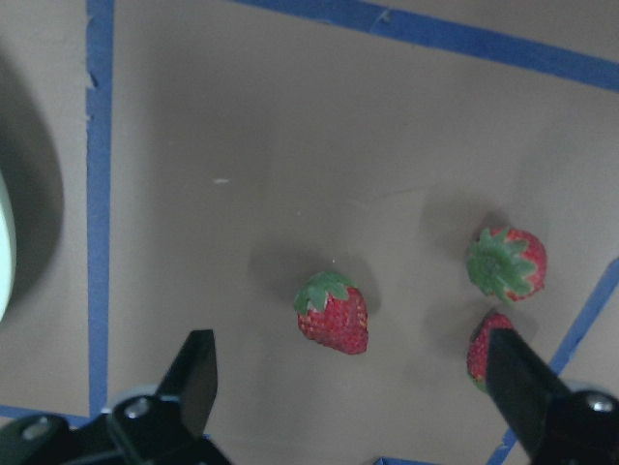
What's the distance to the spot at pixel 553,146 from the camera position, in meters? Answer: about 0.185 m
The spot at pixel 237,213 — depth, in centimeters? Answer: about 19.7 cm
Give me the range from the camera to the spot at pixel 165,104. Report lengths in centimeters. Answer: about 17.5 cm
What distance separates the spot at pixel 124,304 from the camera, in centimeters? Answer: about 21.8 cm
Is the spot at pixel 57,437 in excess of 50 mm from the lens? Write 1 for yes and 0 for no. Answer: 1
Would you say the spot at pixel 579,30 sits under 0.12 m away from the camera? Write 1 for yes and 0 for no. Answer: 0
